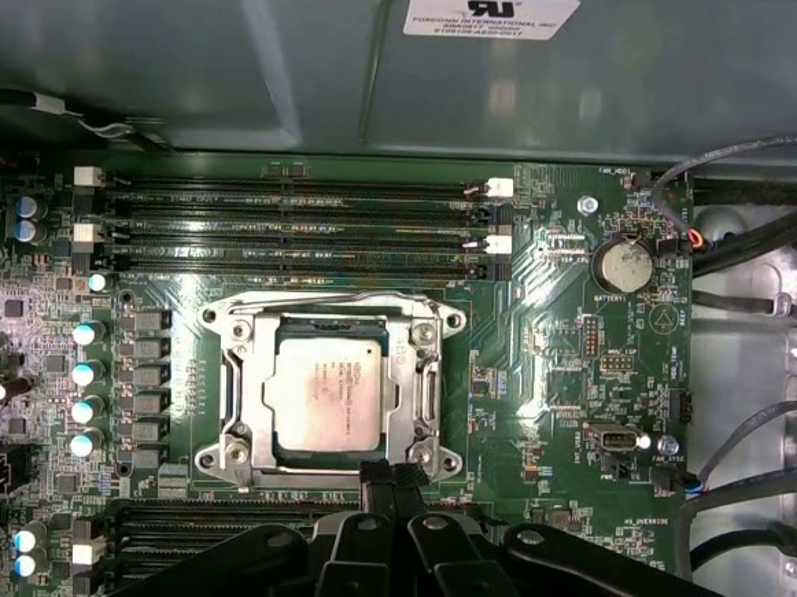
Please work out how wide the round coin battery is. Measure in millimeters.
Answer:
24 mm
Quick check: how far is the cpu cover seen at (421, 379) from the green motherboard seen at (565, 349) in millimeters?
Answer:
59 mm
